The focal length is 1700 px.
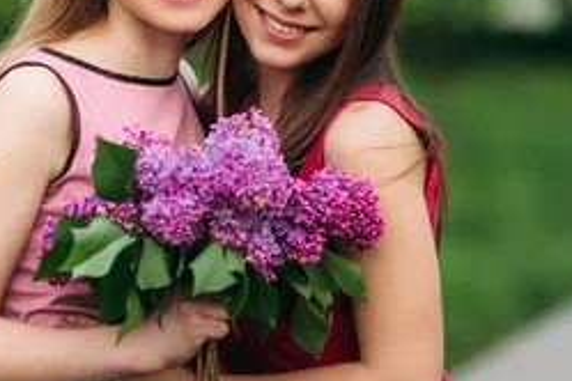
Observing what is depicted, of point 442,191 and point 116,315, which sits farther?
point 442,191

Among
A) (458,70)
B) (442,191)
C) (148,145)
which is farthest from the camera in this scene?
(458,70)

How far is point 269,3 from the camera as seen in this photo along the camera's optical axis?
9.07 ft

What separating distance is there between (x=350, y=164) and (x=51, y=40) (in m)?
0.54

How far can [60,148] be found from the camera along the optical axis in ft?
8.32

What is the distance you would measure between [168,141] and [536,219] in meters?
10.2

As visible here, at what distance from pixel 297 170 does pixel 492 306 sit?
6.58 m

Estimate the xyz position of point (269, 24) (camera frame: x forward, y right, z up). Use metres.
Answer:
(2.78, -0.03, 0.27)

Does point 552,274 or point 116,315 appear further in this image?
point 552,274

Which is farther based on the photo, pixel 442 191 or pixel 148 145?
pixel 442 191

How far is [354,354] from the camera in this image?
2.72 m

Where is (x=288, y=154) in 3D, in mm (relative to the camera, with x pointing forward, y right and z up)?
(2731, 4, 57)

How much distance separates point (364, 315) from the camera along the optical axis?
2.64 meters

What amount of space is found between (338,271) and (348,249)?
0.26 feet

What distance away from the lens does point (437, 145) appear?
272 centimetres

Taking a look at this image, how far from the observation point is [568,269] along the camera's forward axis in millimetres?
10301

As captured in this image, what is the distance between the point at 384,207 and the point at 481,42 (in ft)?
90.4

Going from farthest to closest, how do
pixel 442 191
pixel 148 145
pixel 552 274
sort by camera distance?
pixel 552 274 > pixel 442 191 > pixel 148 145

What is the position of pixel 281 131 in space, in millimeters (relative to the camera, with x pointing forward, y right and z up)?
(2765, -8, 95)

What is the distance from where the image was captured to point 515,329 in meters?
8.82

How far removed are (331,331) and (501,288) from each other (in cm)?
700

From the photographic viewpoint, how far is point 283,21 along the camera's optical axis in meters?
2.77

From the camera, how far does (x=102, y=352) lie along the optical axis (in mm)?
2469
